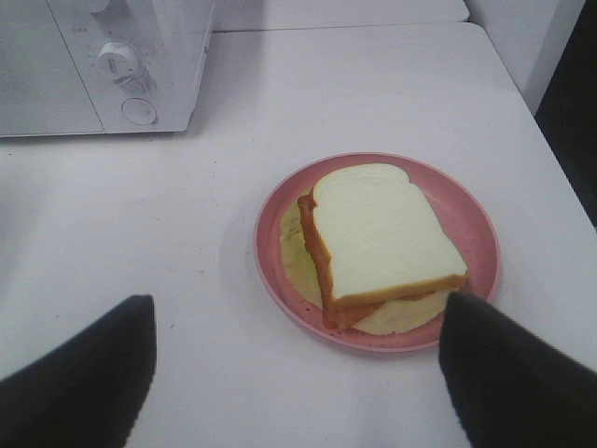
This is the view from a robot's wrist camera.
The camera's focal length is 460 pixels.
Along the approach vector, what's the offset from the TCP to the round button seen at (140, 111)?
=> roughly 40.8 cm
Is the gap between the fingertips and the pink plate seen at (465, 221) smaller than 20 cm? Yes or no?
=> no
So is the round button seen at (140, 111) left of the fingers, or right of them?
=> left
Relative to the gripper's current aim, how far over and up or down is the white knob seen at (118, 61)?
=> 16.0 cm left; 4.2 cm up
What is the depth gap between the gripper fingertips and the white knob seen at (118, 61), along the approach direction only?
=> roughly 36.1 cm
